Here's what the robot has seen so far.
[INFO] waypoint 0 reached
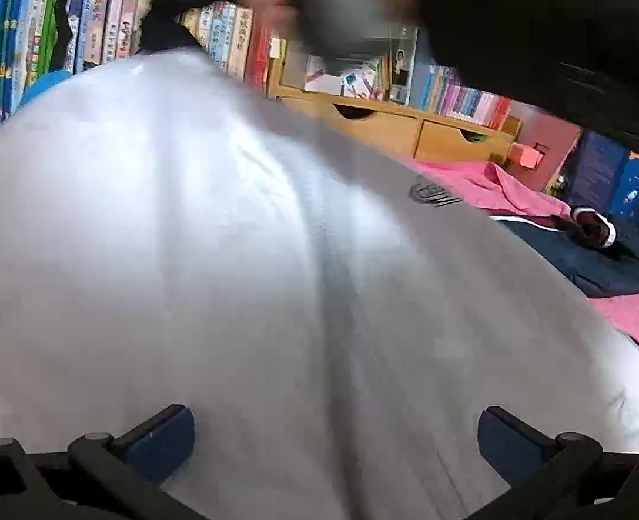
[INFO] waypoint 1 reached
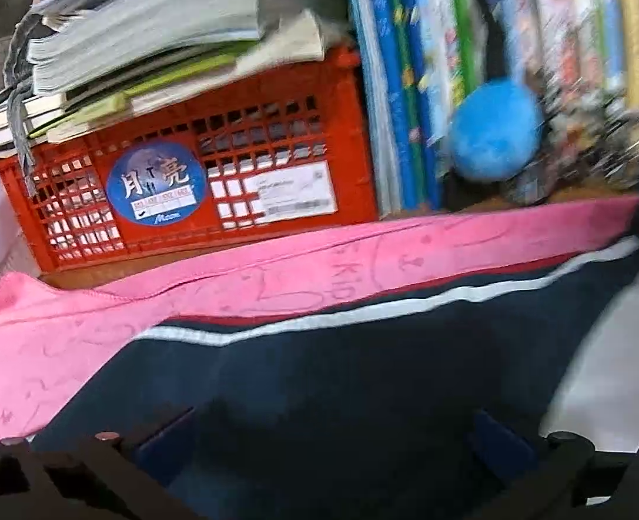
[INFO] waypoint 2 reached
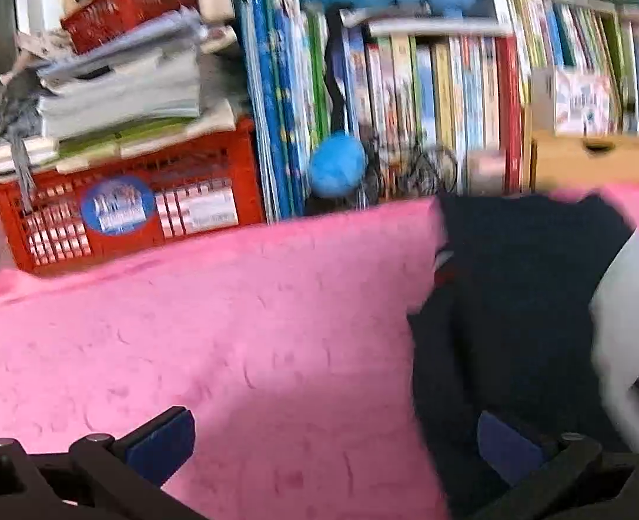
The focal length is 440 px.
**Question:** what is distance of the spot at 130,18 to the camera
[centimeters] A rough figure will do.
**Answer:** Approx. 45cm.

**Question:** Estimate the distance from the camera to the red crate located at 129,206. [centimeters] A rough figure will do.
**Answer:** Approx. 51cm.

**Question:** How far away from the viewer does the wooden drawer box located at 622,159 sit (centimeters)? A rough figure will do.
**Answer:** Approx. 54cm.

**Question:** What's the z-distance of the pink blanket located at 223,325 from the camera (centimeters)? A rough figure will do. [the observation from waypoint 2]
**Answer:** Approx. 34cm.

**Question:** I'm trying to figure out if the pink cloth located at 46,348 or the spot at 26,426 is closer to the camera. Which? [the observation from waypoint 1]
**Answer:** The spot at 26,426.

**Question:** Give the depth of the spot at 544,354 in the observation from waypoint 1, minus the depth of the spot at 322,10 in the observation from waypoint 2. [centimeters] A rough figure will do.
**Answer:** -31cm.

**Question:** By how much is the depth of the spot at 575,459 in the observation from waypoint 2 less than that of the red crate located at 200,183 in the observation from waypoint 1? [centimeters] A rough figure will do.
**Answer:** 28cm.

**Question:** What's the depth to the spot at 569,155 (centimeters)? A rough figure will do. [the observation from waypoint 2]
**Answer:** Approx. 54cm.

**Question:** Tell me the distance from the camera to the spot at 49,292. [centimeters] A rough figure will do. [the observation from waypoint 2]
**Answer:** Approx. 44cm.

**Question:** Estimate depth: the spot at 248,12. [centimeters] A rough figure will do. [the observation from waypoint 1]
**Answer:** Approx. 22cm.

